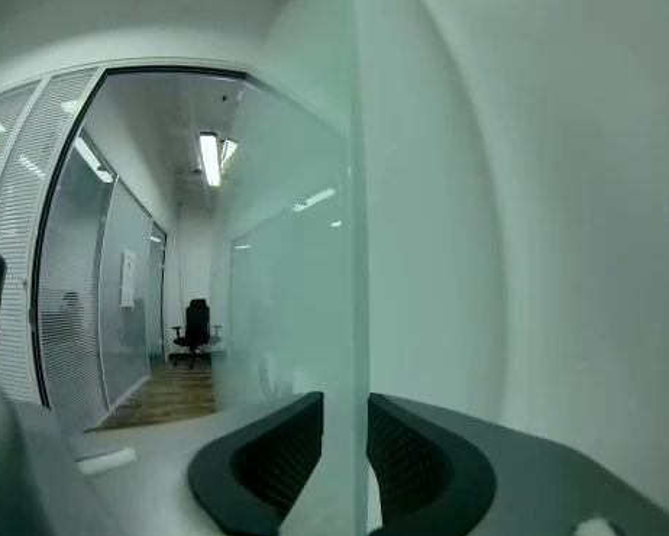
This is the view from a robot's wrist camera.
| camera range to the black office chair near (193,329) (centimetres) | 310 |
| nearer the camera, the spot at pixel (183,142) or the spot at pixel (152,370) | spot at pixel (152,370) |
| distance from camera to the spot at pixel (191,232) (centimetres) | 360 |
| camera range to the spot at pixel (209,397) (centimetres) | 185 |
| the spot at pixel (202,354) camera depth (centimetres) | 313 |
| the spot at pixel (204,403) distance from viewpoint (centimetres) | 172 |
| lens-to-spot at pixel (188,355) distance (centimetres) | 302 |
